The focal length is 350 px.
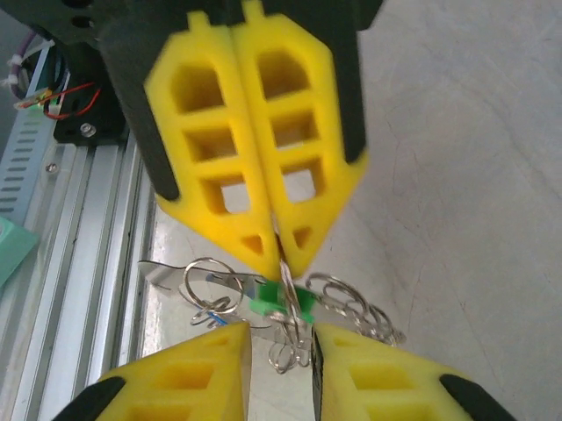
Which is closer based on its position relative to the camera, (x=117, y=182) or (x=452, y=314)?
(x=452, y=314)

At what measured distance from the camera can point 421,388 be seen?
60 millimetres

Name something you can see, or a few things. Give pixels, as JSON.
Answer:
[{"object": "green tag", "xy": [278, 304]}]

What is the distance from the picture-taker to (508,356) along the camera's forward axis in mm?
259

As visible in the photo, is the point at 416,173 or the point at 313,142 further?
the point at 416,173

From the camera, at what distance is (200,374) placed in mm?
72

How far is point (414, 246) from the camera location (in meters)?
0.296

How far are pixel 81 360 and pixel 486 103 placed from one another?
0.449 m

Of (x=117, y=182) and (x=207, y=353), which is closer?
(x=207, y=353)

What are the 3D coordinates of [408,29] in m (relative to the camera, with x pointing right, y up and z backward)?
(0.161, 0.223, -0.417)

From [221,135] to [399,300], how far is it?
244 millimetres

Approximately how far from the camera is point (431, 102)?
36.7 centimetres

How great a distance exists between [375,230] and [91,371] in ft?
0.822

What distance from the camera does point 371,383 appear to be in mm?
73

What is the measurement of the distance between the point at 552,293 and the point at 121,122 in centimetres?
41.4

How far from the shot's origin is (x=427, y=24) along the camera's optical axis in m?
0.422

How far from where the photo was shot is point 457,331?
266 mm

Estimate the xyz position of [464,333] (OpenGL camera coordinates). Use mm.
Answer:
(145, -95, -266)
